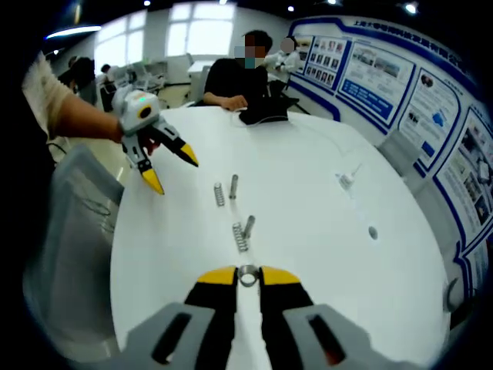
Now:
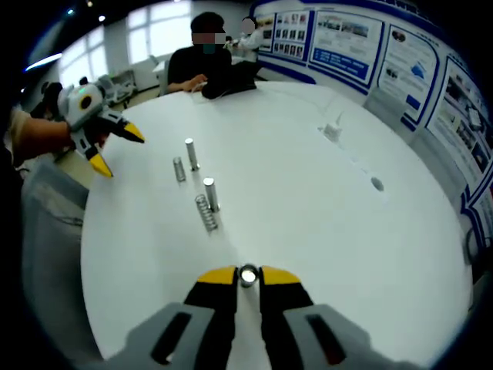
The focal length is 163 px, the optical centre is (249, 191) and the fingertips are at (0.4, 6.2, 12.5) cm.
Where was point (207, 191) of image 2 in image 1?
[243, 221]
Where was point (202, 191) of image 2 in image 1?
[239, 219]
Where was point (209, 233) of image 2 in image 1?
[240, 252]
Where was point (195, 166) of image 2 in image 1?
[233, 194]
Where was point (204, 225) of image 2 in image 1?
[236, 246]
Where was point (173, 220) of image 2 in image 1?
[211, 238]
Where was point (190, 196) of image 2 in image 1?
[227, 221]
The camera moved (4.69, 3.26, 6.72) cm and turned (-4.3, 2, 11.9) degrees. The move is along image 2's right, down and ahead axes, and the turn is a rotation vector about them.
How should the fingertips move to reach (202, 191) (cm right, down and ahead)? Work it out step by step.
Same point in image 1: (239, 219)
Lens distortion: small
With the camera's turn undone = (239, 219) rotated by (4.3, -2, -11.9) degrees = (238, 209)
Disparity in x = 238 - 202 = 36 px
Pixels from centre = 238 - 249 = -11 px
Depth = (focal length * move right - pixels from centre * move ahead) / disparity = (163 * 4.69 - (-11) * 6.72) / 36 = (764.47 - (-73.92)) / 36 = 838.39 / 36 = 23.3 cm
Right of the camera = (x - centre x) * depth / focal length = (202 - 249) * 23.3 / 163 = -6.7 cm
Down from the camera = (y - centre y) * depth / focal length = (191 - 191) * 23.3 / 163 = 0.0 cm
From the fingertips = (right, down, depth) - fingertips = (-6.7, 0.0, 23.3) - (0.4, 6.2, 12.5) = (-7.1, -6.2, 10.8) cm
Between the fingers? no
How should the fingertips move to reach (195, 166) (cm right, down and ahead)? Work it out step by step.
Same point in image 1: (233, 194)
Lens distortion: too large to triangulate
Depth ~ 25.9 cm
Right of the camera ~ -9.0 cm
Down from the camera ~ -4.2 cm
From the fingertips = (right, down, depth) - fingertips = (-9.0, -4.2, 25.9) - (0.4, 6.2, 12.5) = (-9.4, -10.4, 13.4) cm
Between the fingers? no
